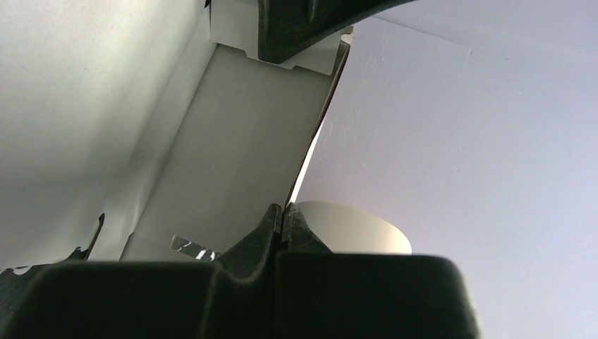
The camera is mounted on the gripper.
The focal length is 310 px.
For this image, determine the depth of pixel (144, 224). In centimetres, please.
The camera is 16.4 centimetres from pixel (144, 224).
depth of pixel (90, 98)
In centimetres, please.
Somewhere near 11.1 centimetres.
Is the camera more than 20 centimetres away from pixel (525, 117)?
Yes
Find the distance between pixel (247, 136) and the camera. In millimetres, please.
About 167 millimetres from the camera.
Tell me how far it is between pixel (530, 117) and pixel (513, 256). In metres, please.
About 0.248 metres, straight-line.
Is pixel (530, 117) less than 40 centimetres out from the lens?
No
